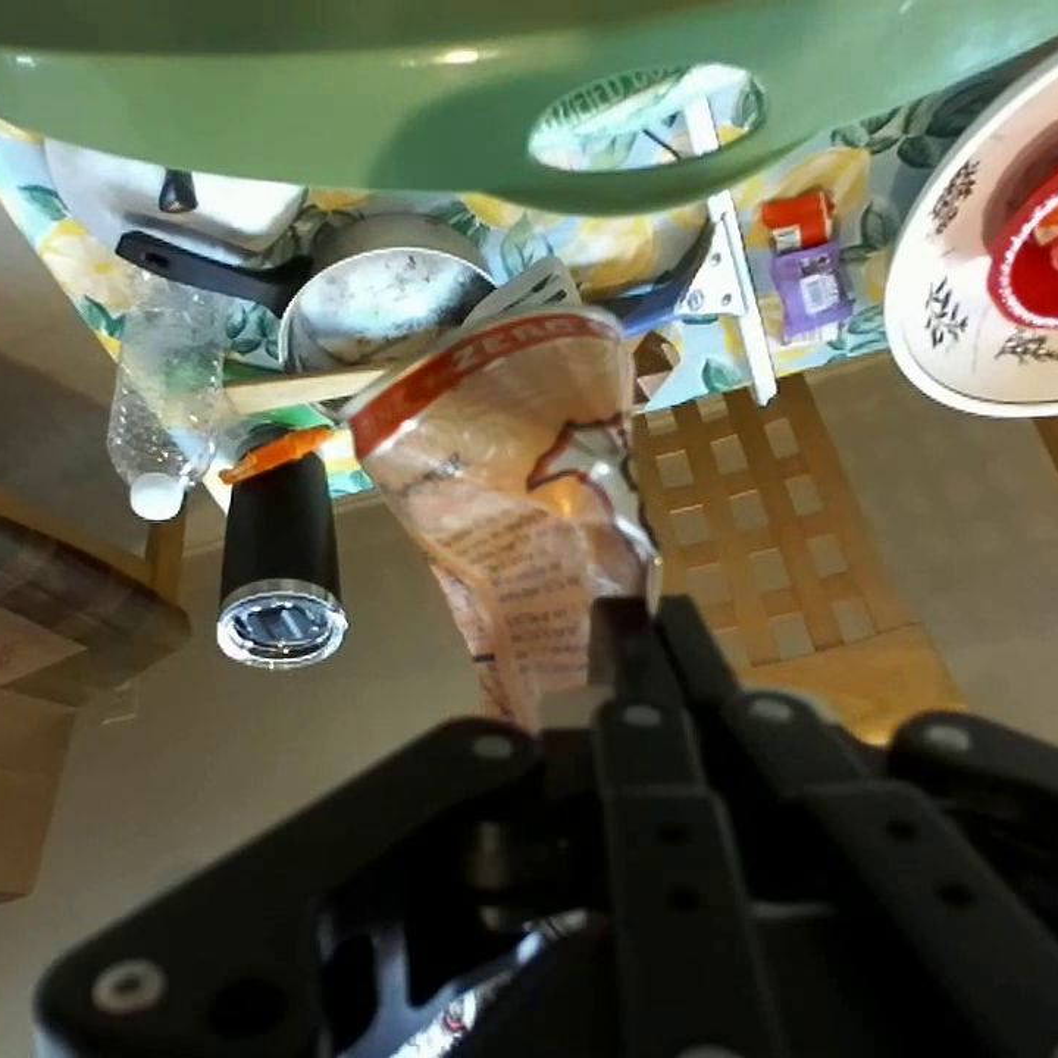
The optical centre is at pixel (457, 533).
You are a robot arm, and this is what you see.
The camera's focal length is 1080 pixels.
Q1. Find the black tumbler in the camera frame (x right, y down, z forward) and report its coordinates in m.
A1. (-0.126, 0.056, 0.777)

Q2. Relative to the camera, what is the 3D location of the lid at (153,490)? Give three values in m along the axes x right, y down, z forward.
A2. (-0.180, -0.028, 0.636)

